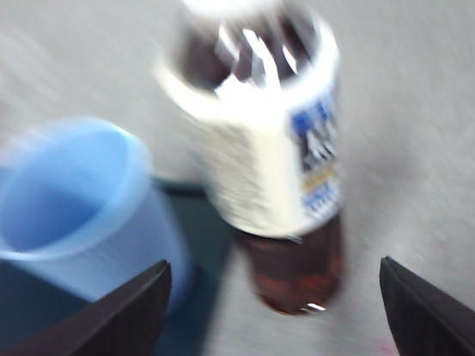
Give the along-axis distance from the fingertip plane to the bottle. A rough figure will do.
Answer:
1 centimeter.
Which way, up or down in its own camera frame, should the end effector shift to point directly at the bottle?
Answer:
Up.
